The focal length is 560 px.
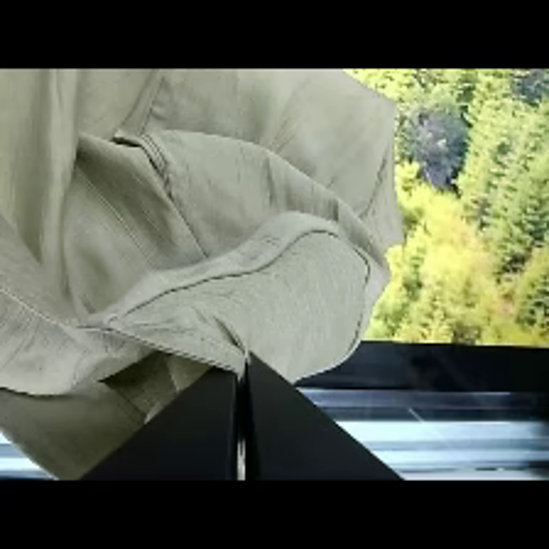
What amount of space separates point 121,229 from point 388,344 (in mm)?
206

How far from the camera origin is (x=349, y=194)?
1.183ft

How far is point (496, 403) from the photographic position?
433mm

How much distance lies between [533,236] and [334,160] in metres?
0.17

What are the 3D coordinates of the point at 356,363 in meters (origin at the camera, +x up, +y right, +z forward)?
(-0.043, 0.085, 0.405)

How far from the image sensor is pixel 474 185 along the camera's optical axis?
1.289 feet

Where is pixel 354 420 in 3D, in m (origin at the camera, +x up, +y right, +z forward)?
(-0.085, 0.085, 0.411)

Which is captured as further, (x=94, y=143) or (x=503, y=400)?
(x=503, y=400)

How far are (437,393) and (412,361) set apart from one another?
0.03 metres

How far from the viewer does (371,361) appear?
406 millimetres

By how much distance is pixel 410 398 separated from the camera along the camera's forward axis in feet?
1.37

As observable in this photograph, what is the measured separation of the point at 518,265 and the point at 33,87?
1.127ft

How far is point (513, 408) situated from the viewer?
43.7 centimetres

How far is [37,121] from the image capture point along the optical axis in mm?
303

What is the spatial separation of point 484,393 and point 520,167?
0.17 metres

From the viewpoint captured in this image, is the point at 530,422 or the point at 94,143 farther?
the point at 530,422

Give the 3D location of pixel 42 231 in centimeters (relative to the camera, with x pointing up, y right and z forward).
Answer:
(4.0, -10.8, 31.1)

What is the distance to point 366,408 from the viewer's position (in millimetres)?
412

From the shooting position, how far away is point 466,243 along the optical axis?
401 mm

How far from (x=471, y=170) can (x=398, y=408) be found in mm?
177
